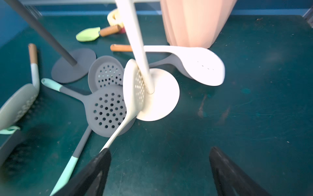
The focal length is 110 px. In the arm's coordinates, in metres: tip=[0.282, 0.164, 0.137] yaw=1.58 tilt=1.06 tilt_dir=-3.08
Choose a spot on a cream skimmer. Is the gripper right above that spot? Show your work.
Cream skimmer: pixel (134, 87)
Where the gripper would land: (166, 163)
Error right in the image: about -0.050 m
Error up in the image: about 0.103 m
Image right, in the arm's axes = (cos(yaw), sin(yaw)) = (cos(1.58), sin(1.58)) = (-0.009, 1.000)
Image up, in the arm's axes = (-sin(yaw), cos(yaw)) = (-1.000, -0.009)
Move = error right * image right + error up * image up = -0.050 * (-0.009, 1.000) + 0.103 * (-1.000, -0.009) = (-0.103, -0.051) m
New position = tip + move = (0.282, 0.164) + (-0.103, -0.051) = (0.179, 0.113) m
Length of the move = sqrt((-0.103)^2 + (-0.051)^2) = 0.115 m
Lined up (within 0.02 m)? 0.115 >= 0.02, so no
